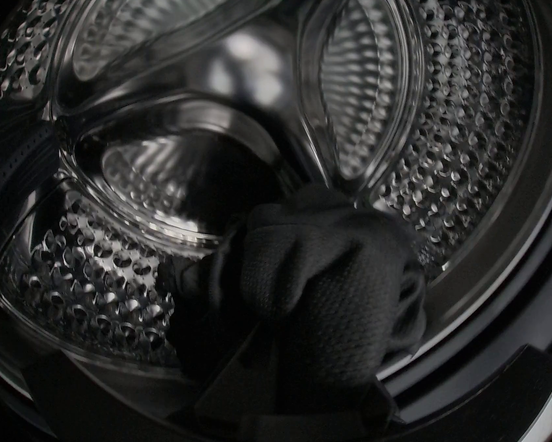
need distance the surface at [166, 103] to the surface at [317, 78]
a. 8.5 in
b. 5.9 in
b
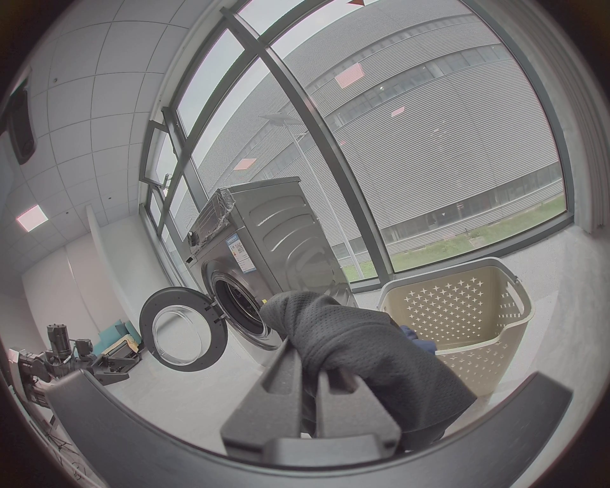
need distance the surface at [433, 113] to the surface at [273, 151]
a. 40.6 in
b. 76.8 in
a
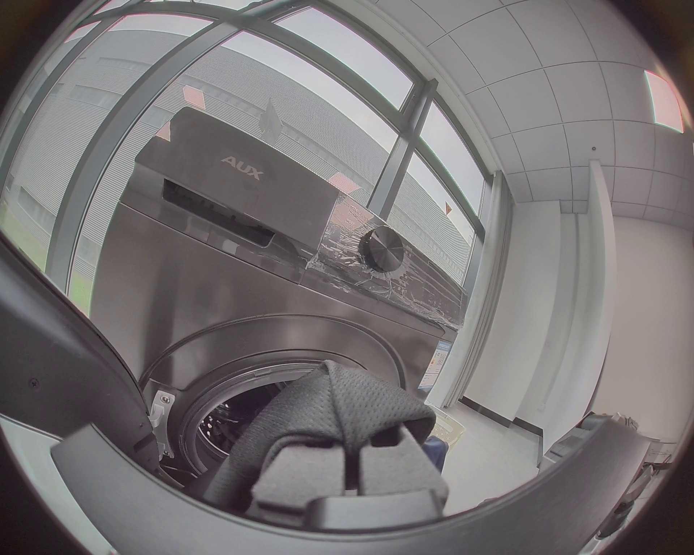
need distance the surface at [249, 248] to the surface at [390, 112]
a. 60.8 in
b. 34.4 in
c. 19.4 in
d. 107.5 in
a
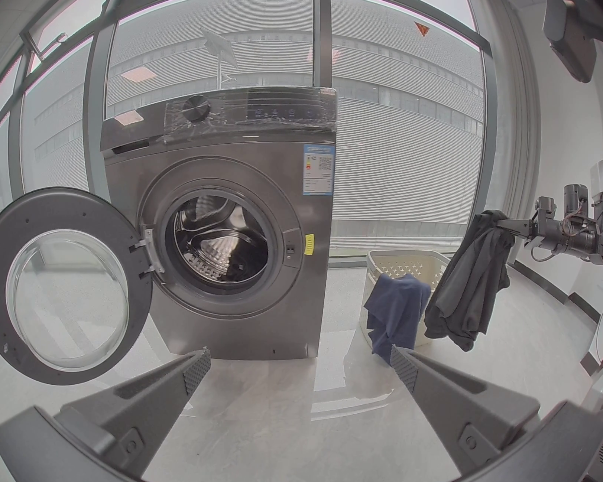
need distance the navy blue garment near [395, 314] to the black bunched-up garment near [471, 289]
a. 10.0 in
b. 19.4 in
a
